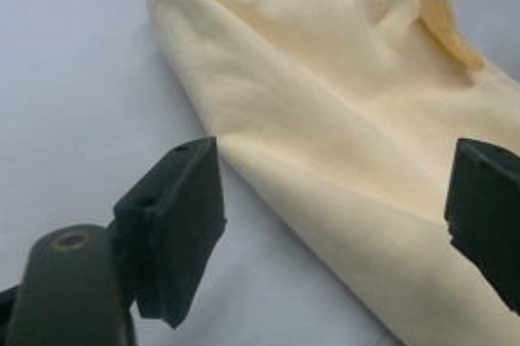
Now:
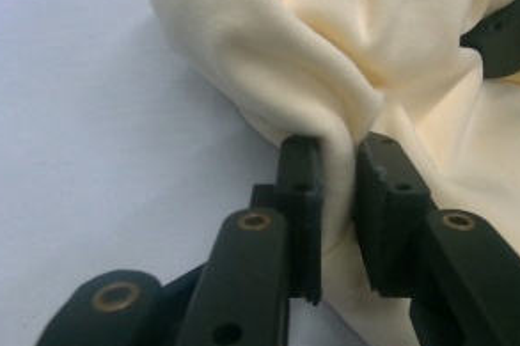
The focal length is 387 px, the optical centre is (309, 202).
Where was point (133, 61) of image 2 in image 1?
[154, 68]
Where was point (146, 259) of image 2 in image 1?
hidden
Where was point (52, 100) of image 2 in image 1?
[104, 87]
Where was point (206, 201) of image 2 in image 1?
hidden
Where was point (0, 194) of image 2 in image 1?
[70, 134]
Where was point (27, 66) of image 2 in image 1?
[91, 69]
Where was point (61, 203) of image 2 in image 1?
[104, 141]
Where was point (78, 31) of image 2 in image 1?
[123, 51]
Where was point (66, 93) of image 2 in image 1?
[112, 83]
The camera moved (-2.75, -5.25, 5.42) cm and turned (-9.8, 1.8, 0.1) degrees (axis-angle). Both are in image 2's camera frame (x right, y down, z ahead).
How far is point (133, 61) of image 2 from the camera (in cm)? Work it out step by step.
In image 1: (154, 68)
Lens distortion: small
Corrected for the turn = (154, 68) rotated by (9.8, -1.8, -0.1) degrees = (126, -14)
Parallax in y = -14 − 61 = -75 px
Pixels from centre = -14 − 202 = -216 px
Depth = (focal length × move down − pixels from centre × move ahead) ÷ parallax = (387 × (-5.25) − (-216) × 5.42) ÷ (-75) = (-2031.75 − (-1170.72)) ÷ (-75) = -861.03 ÷ (-75) = 11.5 cm
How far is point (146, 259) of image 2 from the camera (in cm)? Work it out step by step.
In image 1: hidden, so can't triangulate
Depth by eye ≈ 9.9 cm
